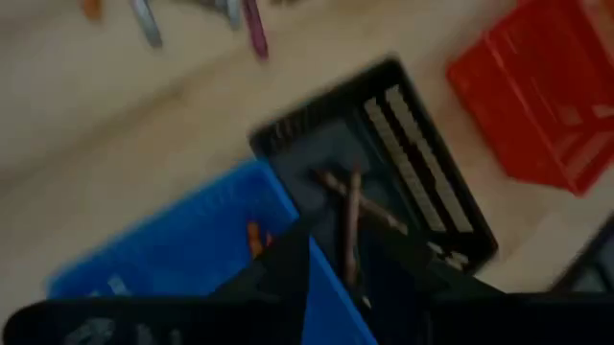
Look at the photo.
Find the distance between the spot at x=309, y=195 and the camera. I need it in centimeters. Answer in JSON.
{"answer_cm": 23.6}
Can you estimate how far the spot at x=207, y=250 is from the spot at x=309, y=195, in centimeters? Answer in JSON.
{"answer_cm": 8.2}
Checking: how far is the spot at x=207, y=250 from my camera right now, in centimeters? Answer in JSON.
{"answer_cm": 20.9}
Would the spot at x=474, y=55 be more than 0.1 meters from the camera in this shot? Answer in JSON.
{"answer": true}
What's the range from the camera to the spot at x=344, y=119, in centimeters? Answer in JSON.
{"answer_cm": 24.6}
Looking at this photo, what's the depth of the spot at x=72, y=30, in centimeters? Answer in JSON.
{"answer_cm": 19.1}
